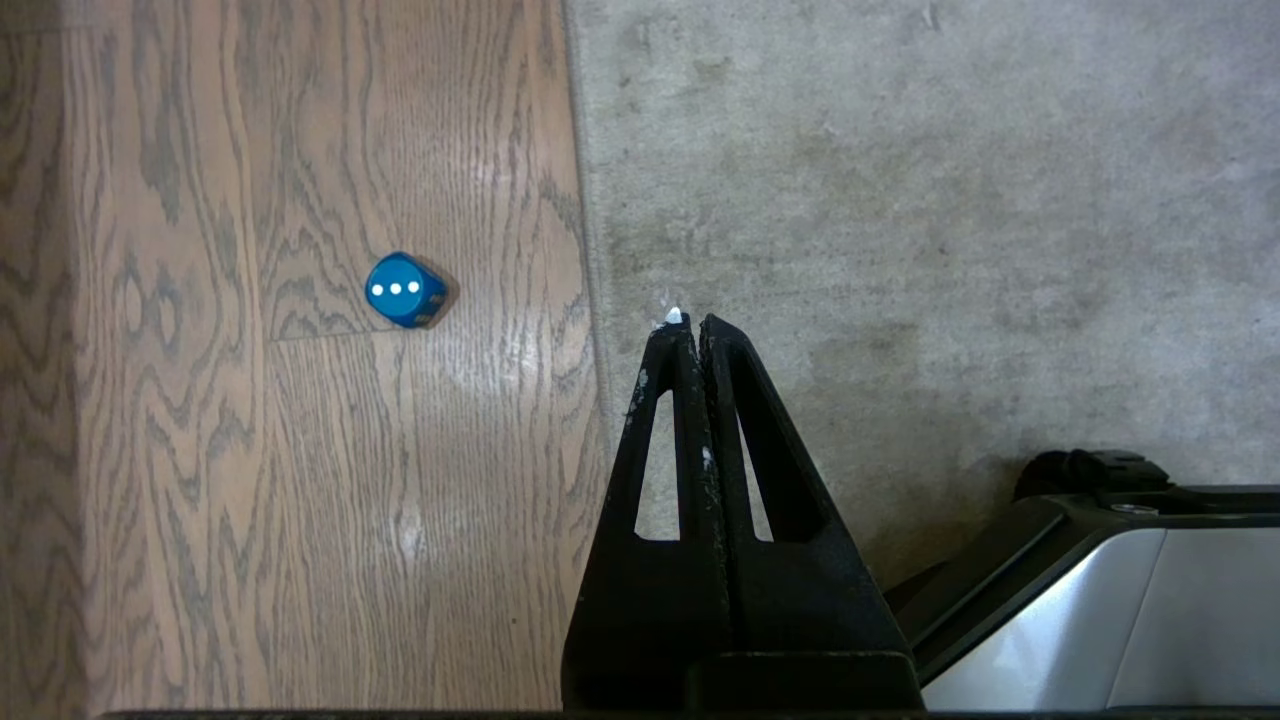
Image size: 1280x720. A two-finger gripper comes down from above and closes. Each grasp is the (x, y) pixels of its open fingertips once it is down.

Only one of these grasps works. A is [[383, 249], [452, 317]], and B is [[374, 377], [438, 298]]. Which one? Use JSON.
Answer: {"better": "A", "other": "finger_hits_object"}

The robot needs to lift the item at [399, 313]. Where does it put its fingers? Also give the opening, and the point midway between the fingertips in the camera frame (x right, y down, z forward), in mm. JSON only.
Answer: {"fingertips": [[376, 329], [443, 252]], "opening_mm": 86, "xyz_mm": [-193, -61, 547]}

